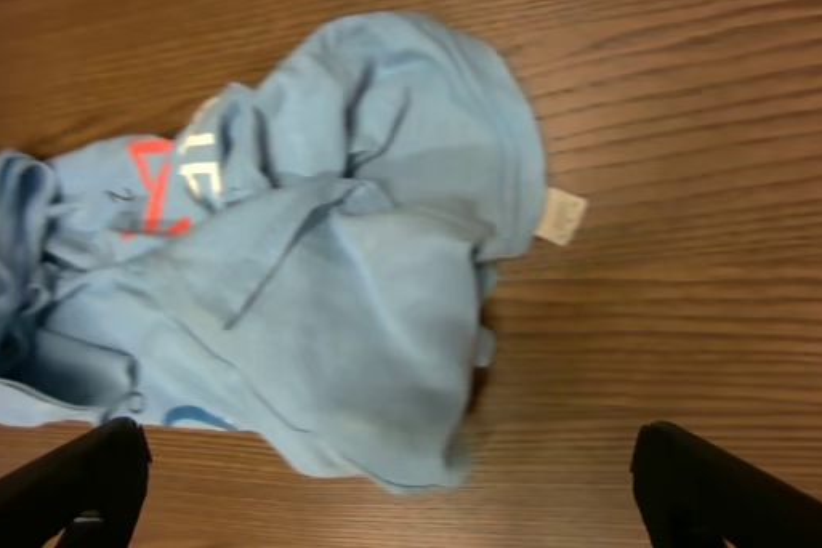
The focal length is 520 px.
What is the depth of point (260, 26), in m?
0.299
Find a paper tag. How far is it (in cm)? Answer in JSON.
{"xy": [563, 205], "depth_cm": 26.5}
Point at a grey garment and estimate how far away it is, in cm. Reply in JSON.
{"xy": [263, 273], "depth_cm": 25.8}
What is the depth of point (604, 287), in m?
0.267
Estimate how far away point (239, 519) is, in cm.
33.3
